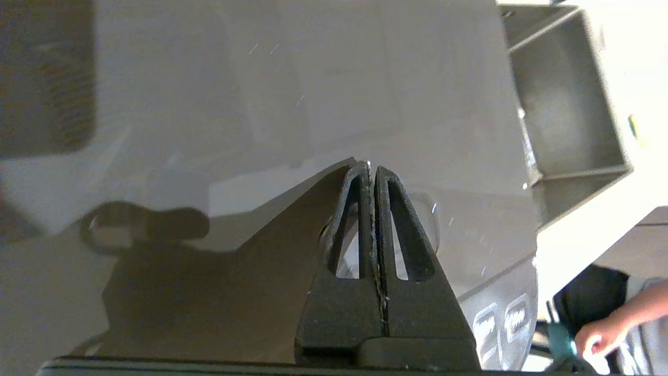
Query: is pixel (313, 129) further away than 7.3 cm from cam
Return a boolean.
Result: true
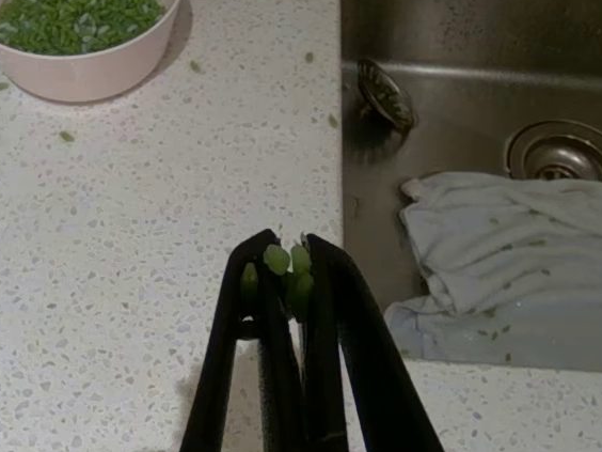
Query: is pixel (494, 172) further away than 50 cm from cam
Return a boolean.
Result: true
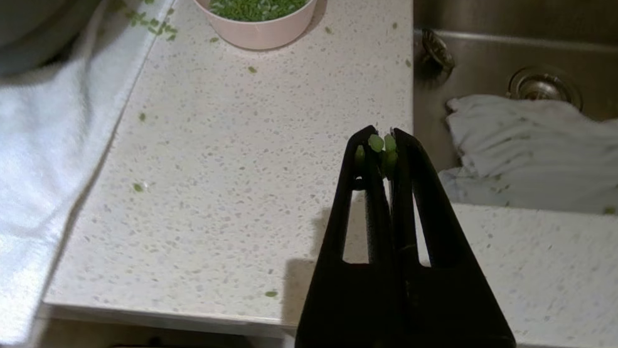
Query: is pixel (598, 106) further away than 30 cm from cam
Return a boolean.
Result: true
